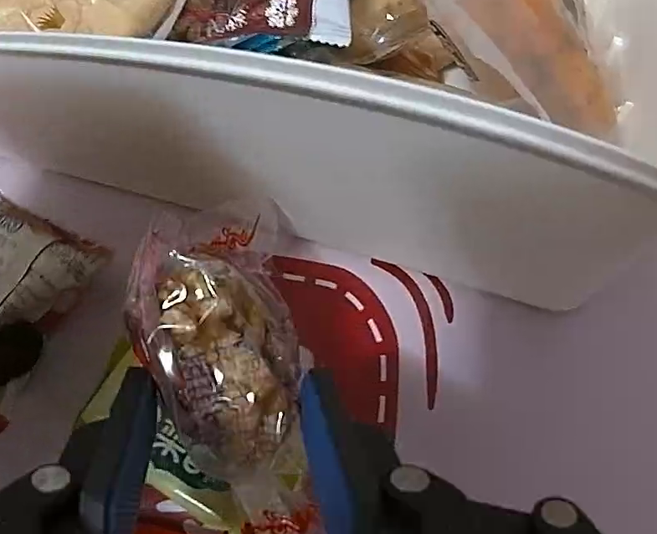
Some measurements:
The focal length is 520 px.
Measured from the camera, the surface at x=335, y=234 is 0.163 m away.
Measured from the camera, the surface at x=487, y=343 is 0.162 m away.
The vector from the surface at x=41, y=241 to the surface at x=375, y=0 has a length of 0.151 m.
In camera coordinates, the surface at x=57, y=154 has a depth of 0.172 m.
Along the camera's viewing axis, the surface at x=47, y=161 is 0.184 m out.
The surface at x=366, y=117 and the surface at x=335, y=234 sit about 0.064 m from each other.
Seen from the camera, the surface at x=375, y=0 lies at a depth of 0.177 m.
